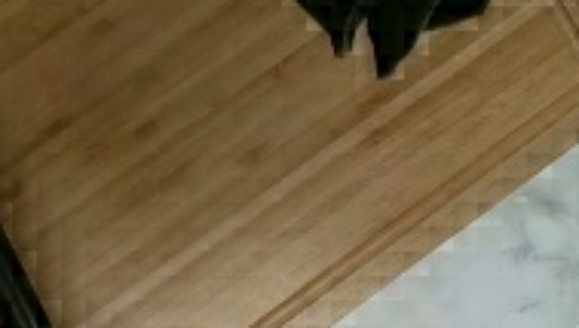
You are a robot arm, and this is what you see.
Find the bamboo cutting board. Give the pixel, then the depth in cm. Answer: (212,167), 49.4 centimeters
